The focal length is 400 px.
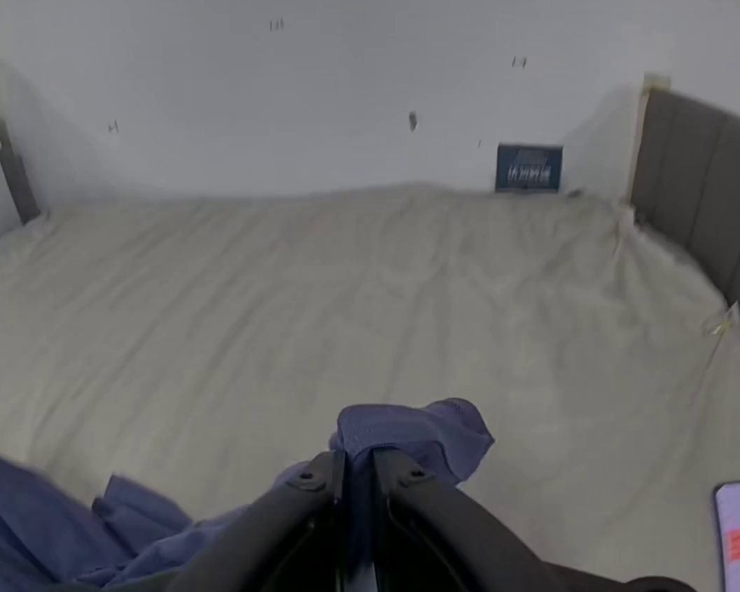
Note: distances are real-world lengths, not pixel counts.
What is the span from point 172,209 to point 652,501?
121.1cm

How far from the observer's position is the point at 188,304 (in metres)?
0.63

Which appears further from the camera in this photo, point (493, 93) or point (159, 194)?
point (159, 194)

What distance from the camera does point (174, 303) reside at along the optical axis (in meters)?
0.63

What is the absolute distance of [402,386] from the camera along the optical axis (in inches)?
18.27

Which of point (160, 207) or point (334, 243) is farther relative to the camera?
point (160, 207)

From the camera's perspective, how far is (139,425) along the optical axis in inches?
16.80

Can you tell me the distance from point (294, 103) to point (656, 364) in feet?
3.24

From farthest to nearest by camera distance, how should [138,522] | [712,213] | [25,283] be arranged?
[25,283]
[712,213]
[138,522]

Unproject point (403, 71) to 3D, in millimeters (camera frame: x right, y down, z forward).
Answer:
(85, -554, 877)

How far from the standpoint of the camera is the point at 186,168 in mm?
1120

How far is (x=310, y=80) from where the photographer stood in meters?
0.92

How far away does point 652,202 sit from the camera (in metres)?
0.71

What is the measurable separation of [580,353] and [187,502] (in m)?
0.49

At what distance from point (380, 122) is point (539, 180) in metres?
0.45

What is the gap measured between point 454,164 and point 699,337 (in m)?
0.73

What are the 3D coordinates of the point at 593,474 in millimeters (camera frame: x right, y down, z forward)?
(223, 180, 333)

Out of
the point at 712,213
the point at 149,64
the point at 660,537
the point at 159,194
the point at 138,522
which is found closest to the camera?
the point at 660,537

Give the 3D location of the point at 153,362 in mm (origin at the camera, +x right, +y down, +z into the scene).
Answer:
(-312, 99, 516)

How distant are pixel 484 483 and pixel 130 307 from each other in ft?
2.06

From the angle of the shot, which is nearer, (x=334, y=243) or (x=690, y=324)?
(x=690, y=324)

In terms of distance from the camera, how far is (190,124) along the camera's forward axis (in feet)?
3.39

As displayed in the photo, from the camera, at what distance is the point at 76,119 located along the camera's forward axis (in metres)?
1.06
